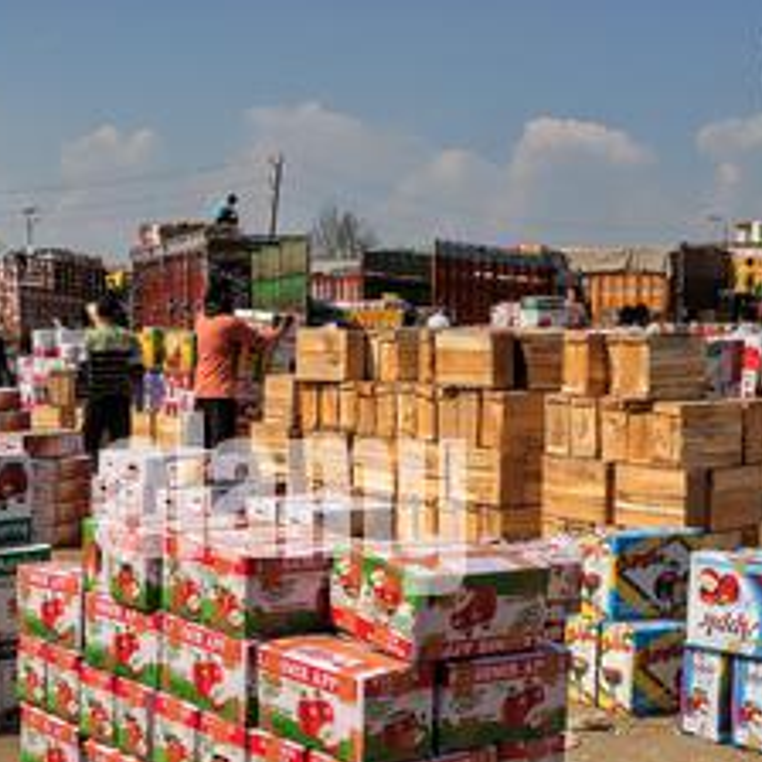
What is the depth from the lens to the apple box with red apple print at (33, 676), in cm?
669.3
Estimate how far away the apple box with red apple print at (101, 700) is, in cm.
615.6
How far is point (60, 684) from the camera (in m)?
6.441
